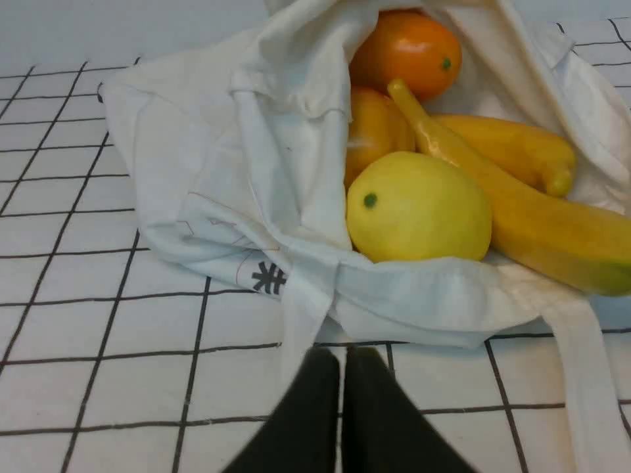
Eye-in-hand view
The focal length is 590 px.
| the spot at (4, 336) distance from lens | 12.3 inches |
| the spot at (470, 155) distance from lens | 12.6 inches |
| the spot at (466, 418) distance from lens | 10.2 inches |
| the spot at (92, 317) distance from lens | 12.6 inches |
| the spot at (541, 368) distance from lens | 10.9 inches |
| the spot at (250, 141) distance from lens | 10.8 inches |
